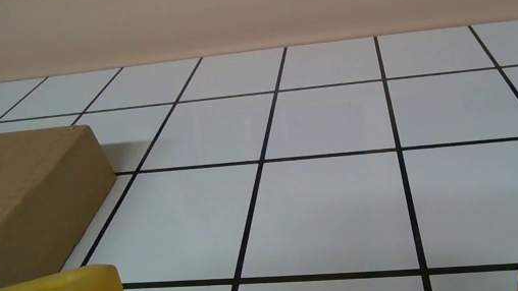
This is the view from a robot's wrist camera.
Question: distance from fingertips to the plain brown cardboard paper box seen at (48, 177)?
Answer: Around 215mm.

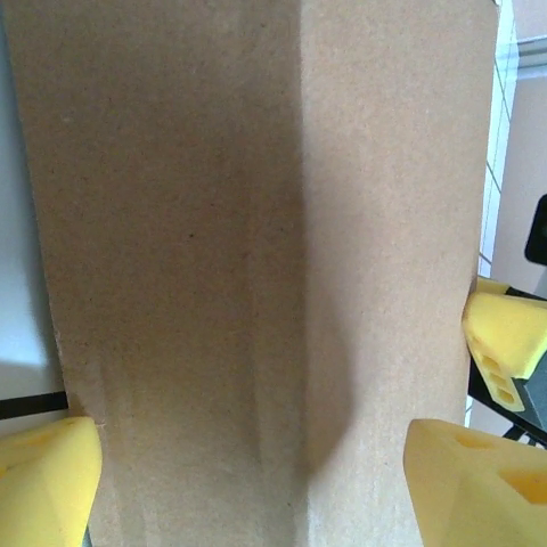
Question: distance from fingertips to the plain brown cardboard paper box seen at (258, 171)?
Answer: Around 55mm.

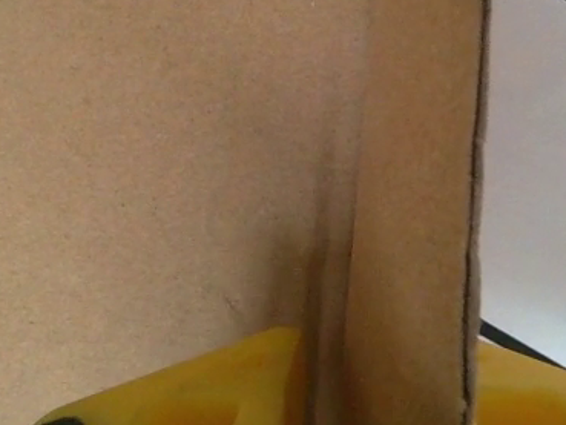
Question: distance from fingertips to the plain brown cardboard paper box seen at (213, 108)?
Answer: Around 76mm.

